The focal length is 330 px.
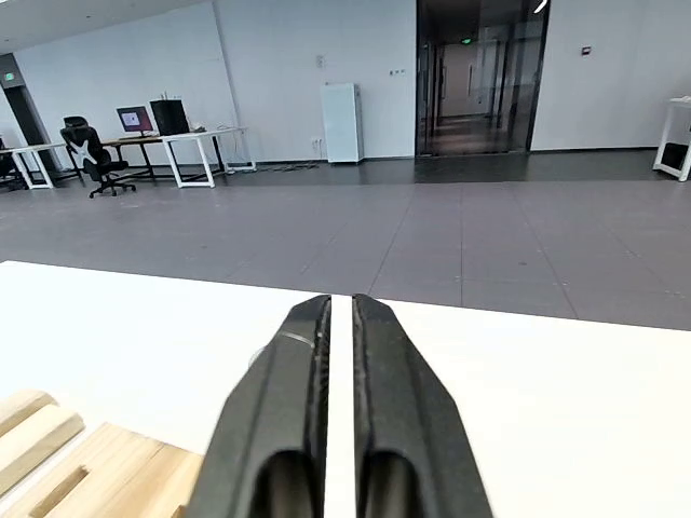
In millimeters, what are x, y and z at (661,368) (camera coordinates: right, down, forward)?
(278, 78, 284)

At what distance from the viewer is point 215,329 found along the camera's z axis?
38.6 cm

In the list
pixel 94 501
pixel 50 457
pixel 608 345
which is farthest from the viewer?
pixel 608 345

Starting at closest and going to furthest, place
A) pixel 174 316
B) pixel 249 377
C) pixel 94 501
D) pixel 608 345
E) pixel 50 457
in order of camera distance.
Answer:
pixel 249 377 < pixel 94 501 < pixel 50 457 < pixel 608 345 < pixel 174 316

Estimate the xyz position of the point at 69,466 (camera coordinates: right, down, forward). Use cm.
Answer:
(-18.4, 12.6, 21.7)

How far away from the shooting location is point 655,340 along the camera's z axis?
315mm

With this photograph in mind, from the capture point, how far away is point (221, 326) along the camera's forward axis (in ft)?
1.285

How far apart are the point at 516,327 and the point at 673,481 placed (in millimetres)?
168

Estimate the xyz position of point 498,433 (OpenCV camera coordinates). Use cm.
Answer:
(11.5, 11.5, 24.4)

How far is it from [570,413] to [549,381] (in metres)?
0.033

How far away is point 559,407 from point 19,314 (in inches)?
25.73

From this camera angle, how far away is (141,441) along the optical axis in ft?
0.752

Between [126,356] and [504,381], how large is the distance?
0.382 m

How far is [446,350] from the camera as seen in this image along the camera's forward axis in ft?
1.067

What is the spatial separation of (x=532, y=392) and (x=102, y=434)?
33.6 centimetres

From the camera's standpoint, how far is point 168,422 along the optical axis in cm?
27.2

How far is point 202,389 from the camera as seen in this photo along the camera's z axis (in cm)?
30.4

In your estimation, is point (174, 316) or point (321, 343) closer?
point (321, 343)

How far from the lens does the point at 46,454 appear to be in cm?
24.8

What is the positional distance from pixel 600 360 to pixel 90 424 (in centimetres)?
45.1

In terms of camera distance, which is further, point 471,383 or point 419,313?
point 419,313

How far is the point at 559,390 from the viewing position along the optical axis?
27.4 centimetres
